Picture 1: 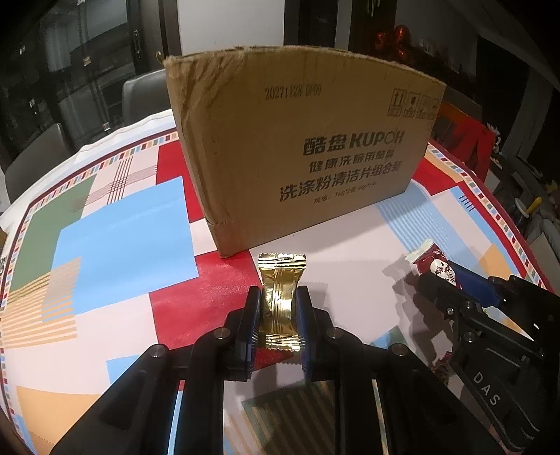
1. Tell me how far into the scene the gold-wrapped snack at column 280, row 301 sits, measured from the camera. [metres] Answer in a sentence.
It's 0.113 m away.
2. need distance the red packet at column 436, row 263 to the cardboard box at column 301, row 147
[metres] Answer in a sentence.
The distance is about 0.120 m.
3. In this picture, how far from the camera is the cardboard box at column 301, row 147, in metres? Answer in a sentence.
The depth is 0.121 m.
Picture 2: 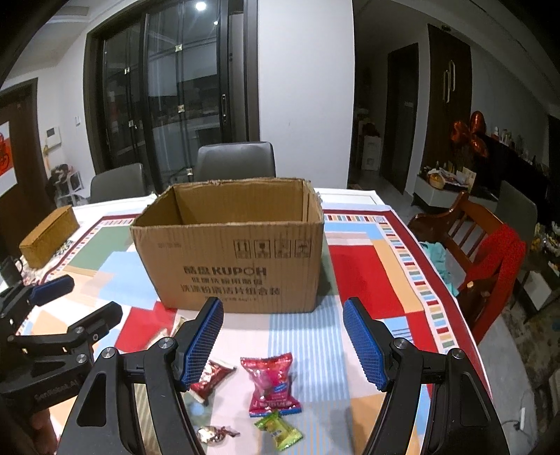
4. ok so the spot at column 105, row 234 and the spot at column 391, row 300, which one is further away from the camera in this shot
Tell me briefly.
The spot at column 105, row 234, by depth.
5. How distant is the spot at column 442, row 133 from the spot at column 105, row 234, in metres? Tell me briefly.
approx 2.876 m
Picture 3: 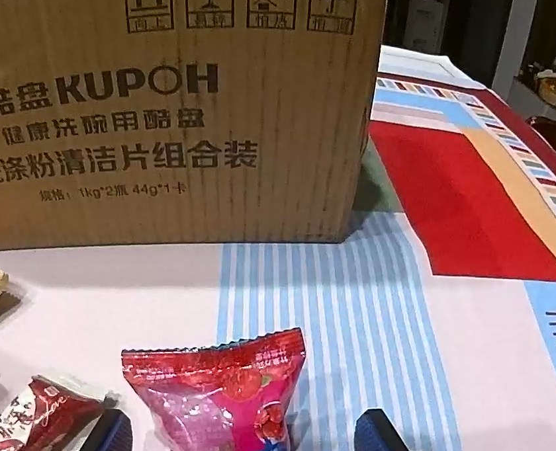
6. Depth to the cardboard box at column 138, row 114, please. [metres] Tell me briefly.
0.154 m or so.
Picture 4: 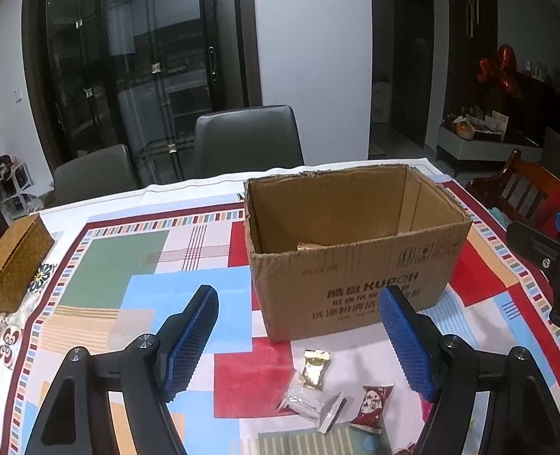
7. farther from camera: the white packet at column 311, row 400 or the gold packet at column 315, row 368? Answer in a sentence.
The gold packet is deeper.
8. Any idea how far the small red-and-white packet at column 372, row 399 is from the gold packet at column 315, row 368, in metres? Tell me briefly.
About 0.073 m apart.
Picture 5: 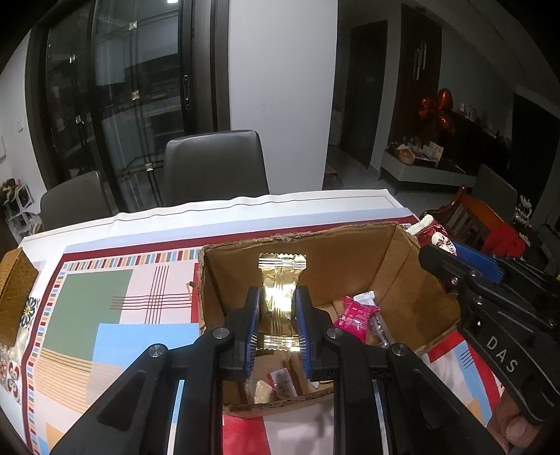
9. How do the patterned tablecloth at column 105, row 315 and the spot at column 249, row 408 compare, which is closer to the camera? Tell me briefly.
The spot at column 249, row 408, it seems.
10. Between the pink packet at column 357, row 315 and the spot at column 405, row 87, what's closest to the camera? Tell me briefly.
The pink packet at column 357, row 315.
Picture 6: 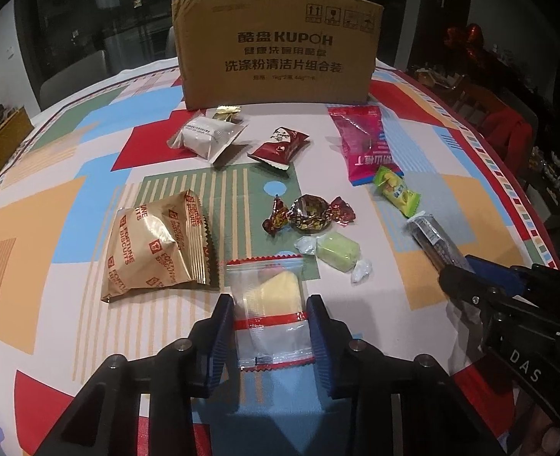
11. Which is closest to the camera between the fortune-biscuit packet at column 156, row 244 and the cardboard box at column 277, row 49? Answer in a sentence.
It's the fortune-biscuit packet.
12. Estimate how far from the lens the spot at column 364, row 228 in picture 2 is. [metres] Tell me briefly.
Depth: 0.491 m.
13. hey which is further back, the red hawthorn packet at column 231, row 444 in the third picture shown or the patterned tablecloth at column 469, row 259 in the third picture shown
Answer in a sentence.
The patterned tablecloth is the more distant one.
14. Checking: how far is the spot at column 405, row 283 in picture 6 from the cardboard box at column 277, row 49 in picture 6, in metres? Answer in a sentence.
It's about 0.255 m.
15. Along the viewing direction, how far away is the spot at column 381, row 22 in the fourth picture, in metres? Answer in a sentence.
I'd say 2.512 m.
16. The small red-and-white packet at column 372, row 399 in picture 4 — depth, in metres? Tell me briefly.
Roughly 0.220 m from the viewpoint.
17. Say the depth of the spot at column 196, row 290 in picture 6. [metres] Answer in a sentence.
I'd estimate 0.129 m.
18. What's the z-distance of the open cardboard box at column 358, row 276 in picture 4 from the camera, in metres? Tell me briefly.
0.240 m, roughly.
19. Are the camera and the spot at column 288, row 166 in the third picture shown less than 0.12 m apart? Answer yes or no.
no
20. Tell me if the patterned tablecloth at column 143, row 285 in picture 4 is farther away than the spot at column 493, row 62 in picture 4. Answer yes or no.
no
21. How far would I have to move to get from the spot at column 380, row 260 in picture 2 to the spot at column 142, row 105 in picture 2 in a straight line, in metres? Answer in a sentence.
The distance is about 1.882 m.
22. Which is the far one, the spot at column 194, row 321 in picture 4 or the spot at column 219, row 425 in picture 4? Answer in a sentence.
The more distant is the spot at column 219, row 425 in picture 4.
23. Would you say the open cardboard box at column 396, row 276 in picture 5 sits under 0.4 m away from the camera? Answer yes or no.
yes
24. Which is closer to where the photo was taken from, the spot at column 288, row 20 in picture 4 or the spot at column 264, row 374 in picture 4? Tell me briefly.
Looks like the spot at column 264, row 374 in picture 4.
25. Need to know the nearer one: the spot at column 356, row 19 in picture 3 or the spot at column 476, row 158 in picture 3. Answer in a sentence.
The spot at column 356, row 19 in picture 3 is nearer.
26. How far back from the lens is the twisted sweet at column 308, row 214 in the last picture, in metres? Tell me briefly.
Close to 0.148 m.
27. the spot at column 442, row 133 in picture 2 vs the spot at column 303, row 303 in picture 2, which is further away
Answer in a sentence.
It would be the spot at column 442, row 133 in picture 2.
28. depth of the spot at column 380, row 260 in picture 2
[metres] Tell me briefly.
Somewhere near 0.397 m.
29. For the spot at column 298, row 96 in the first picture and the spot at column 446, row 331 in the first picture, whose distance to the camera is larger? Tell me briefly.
the spot at column 446, row 331 in the first picture
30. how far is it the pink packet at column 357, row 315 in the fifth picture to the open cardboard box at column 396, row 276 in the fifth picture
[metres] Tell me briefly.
Roughly 0.073 m in a straight line.
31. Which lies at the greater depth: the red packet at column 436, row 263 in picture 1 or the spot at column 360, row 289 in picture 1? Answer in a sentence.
It's the spot at column 360, row 289 in picture 1.
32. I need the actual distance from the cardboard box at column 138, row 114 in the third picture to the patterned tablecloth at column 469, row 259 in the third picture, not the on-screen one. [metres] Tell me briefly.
Roughly 0.186 m in a straight line.
